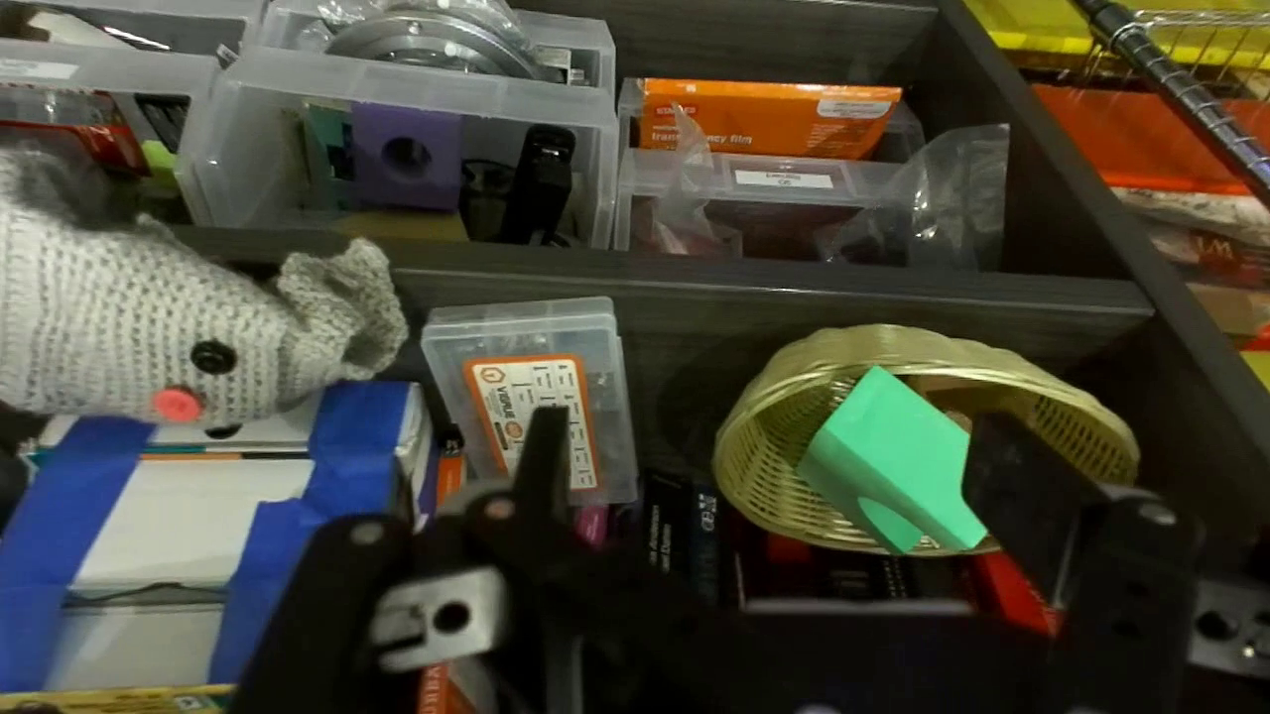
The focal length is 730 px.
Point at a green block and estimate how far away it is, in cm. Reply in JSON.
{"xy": [893, 457], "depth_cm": 29.8}
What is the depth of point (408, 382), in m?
0.421
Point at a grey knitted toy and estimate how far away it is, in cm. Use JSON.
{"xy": [130, 327], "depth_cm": 30.8}
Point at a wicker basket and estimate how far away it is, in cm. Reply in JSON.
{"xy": [893, 348], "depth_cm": 35.2}
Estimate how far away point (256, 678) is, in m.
0.080
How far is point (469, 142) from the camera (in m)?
0.571
